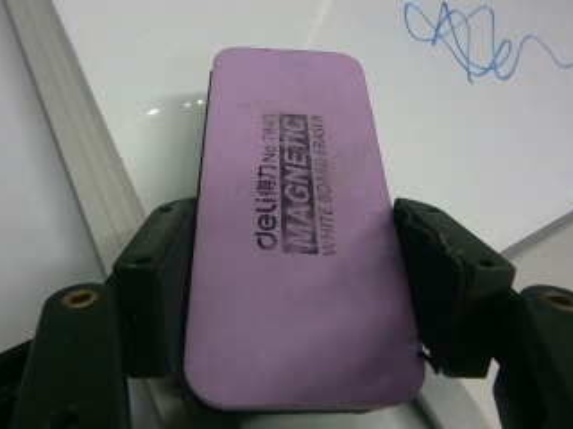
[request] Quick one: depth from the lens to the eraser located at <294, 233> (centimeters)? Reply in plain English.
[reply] The distance from the camera to the eraser located at <294, 233> comes out to 8.7 cm.
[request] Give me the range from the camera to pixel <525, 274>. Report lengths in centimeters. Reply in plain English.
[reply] Along the camera's viewing axis, pixel <525, 274> is 16.8 cm out.
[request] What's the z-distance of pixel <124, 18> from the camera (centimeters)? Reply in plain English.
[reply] The camera is separated from pixel <124, 18> by 16.4 cm.
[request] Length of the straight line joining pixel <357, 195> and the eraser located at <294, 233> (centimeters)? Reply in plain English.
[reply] Measured point to point, pixel <357, 195> and the eraser located at <294, 233> are 1.9 cm apart.
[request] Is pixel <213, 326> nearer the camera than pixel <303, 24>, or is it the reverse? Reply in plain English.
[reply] Between pixel <213, 326> and pixel <303, 24>, the one that comes first in depth is pixel <213, 326>.
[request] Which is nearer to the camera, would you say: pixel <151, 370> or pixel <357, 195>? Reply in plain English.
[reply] Of pixel <357, 195> and pixel <151, 370>, the one nearer the lens is pixel <151, 370>.
